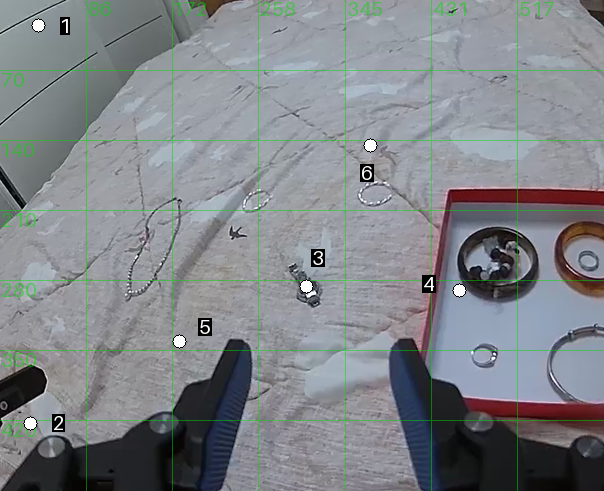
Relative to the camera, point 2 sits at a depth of 34 cm.
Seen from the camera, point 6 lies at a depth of 50 cm.
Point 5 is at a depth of 37 cm.
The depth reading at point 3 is 37 cm.
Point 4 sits 32 cm from the camera.
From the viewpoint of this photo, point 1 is 107 cm away.
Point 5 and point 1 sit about 147 cm from each other.
